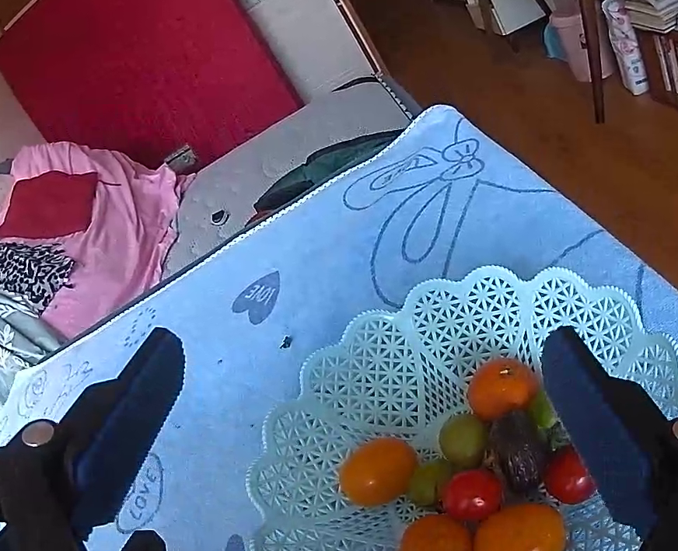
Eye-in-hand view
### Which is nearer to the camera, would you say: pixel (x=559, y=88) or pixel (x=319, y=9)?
pixel (x=559, y=88)

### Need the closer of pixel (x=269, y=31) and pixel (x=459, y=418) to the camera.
pixel (x=459, y=418)

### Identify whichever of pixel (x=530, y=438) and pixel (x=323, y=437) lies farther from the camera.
pixel (x=323, y=437)

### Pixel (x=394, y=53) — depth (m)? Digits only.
3.67

